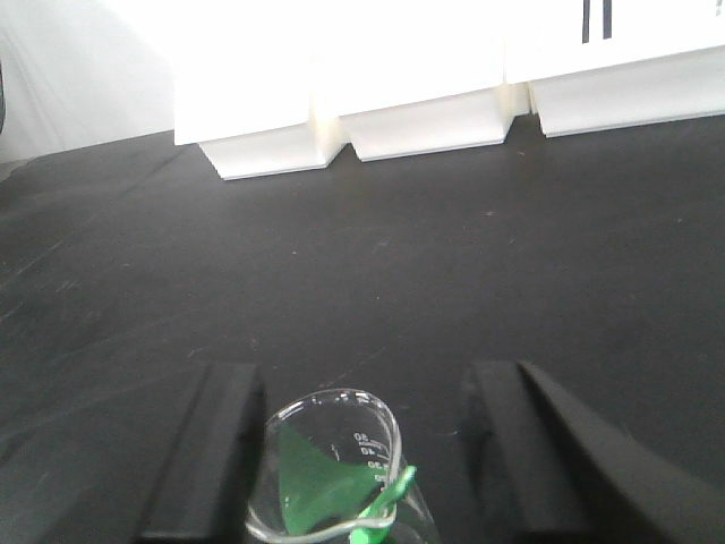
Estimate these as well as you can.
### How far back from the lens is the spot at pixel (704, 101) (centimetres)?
34.7 cm

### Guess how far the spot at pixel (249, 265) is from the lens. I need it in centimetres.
39.5 cm

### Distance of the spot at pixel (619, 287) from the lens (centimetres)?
25.6 cm

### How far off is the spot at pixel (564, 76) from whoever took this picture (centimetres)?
35.8 cm

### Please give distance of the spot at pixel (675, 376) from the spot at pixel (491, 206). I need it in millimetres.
165 mm

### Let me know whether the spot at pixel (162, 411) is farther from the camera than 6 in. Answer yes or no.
yes

